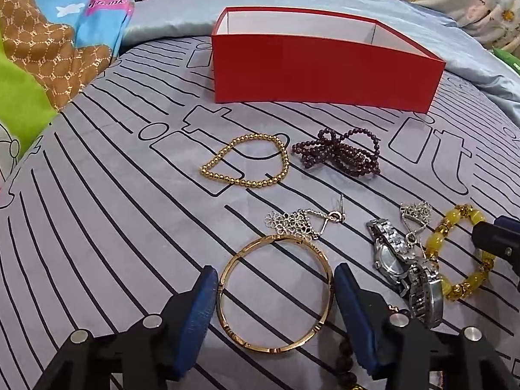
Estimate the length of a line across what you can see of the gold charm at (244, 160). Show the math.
Real size: about 5.3 cm
Opposite edges: (210, 160), (288, 160)
Apparent size = 288 - 210 = 78 px
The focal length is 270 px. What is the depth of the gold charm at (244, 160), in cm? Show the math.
Depth = focal length * real size / apparent size = 270 * 5.3 / 78 = 18.3 cm
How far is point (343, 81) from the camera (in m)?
0.218
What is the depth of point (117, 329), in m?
0.102
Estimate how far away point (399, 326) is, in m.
0.067
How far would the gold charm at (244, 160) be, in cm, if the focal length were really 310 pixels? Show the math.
Depth = focal length * real size / apparent size = 310 * 5.3 / 78 = 21.1 cm
